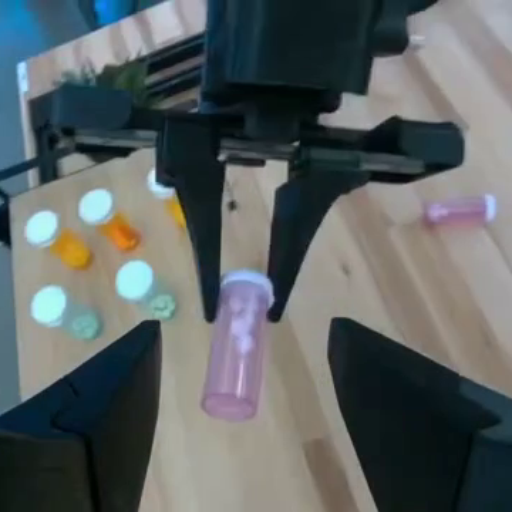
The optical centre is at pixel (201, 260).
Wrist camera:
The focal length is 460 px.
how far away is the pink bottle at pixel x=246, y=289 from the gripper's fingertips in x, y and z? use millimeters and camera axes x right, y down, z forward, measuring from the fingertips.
9, -6, 93
